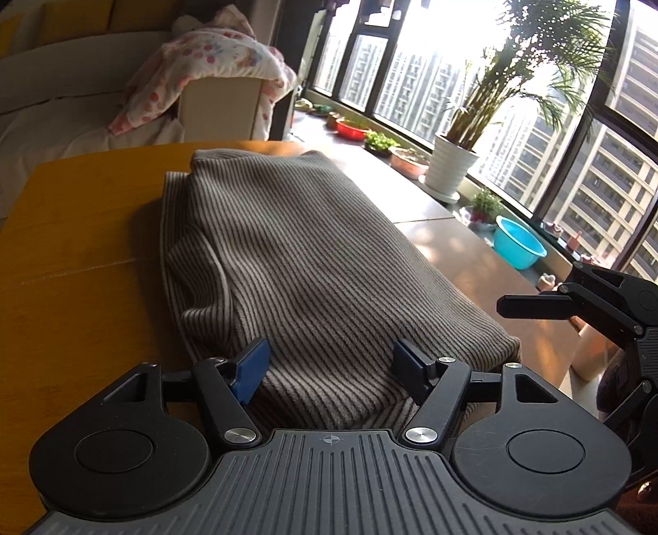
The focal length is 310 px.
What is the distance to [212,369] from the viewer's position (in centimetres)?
9.5

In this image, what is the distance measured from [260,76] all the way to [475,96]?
62.02 inches

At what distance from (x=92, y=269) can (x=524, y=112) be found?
233.8 cm

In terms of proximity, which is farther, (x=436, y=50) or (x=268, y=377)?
(x=436, y=50)

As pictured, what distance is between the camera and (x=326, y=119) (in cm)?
303.5

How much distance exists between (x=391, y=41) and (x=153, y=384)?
330.6 cm

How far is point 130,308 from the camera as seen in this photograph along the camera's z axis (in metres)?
0.178

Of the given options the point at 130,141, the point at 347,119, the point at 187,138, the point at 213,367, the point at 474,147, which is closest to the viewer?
the point at 213,367

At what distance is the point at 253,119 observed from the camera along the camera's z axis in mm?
832

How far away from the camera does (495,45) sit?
4.731 feet

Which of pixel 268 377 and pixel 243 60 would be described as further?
pixel 243 60

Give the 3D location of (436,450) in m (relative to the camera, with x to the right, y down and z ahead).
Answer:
(0.024, 0.040, 0.058)

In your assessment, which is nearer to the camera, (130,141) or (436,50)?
(130,141)

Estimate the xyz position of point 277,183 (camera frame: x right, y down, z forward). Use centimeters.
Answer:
(-4.6, -7.9, 26.5)

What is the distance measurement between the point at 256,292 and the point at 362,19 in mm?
3572

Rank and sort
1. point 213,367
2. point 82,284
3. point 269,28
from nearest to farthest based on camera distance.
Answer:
point 213,367
point 82,284
point 269,28

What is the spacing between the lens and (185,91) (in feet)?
2.090

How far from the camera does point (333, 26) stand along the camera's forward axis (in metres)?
2.982

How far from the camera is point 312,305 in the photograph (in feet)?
0.592

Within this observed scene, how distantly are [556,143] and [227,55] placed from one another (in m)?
1.958

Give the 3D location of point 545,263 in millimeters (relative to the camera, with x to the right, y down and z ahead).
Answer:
(1383, -60, 1625)

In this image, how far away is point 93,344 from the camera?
0.485 feet

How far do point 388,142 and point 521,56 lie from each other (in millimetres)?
1388
